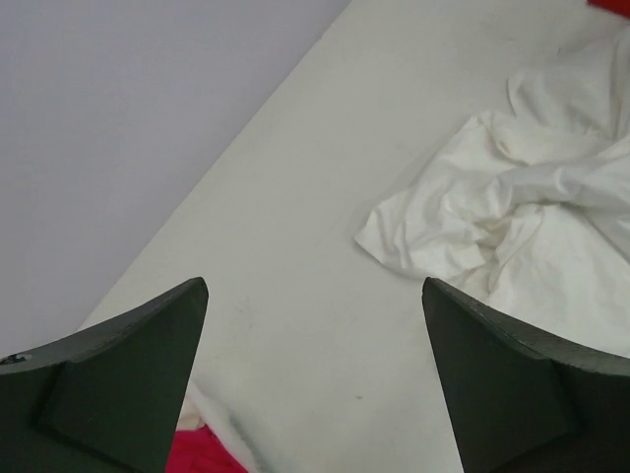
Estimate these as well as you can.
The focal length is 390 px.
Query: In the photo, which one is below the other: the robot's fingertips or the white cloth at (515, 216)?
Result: the robot's fingertips
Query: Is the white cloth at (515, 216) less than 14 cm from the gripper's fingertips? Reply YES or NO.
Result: NO
